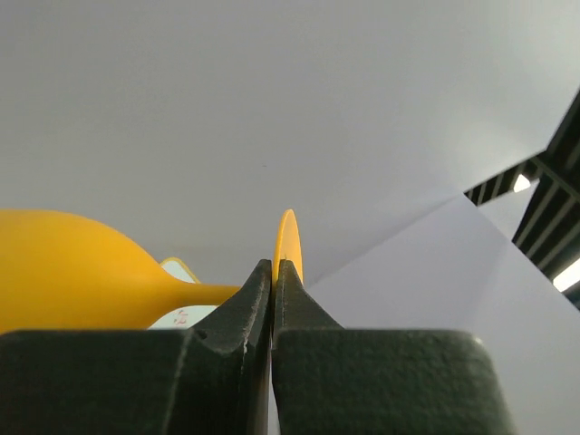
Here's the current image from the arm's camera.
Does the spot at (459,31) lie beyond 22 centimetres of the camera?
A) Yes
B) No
A
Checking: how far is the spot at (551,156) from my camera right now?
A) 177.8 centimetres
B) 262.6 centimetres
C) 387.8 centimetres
B
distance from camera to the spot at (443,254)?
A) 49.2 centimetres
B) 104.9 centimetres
B
